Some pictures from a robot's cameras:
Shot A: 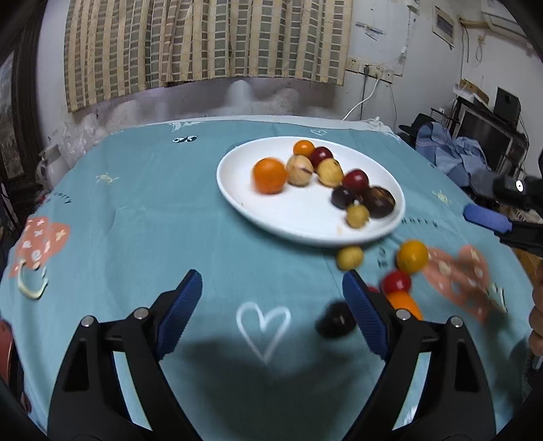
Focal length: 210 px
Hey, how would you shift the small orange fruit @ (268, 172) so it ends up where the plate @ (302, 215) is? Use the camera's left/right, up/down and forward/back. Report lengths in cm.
4.0 cm to the right, 5.2 cm down and 0.9 cm back
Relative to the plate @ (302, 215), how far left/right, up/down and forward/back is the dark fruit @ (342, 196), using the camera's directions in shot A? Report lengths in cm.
4.9 cm to the right, 2.2 cm up and 0.0 cm back
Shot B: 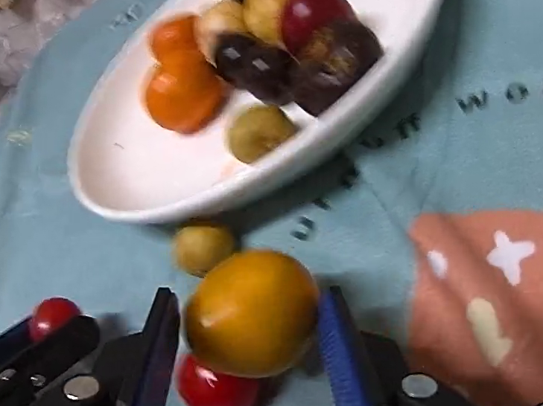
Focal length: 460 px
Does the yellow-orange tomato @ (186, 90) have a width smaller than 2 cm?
No
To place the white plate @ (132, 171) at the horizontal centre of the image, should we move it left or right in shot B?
Right
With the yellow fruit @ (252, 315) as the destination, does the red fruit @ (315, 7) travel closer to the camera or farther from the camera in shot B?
Closer
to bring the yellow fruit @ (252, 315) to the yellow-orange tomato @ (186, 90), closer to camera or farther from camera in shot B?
Farther
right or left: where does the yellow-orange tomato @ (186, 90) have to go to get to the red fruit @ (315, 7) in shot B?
Right
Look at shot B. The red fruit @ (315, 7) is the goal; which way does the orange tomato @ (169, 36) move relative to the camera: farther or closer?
Closer
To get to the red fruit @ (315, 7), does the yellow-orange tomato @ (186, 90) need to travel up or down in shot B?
Up
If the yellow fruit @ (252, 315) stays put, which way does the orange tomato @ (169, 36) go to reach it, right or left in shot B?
Right
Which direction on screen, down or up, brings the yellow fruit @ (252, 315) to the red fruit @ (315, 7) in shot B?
Up
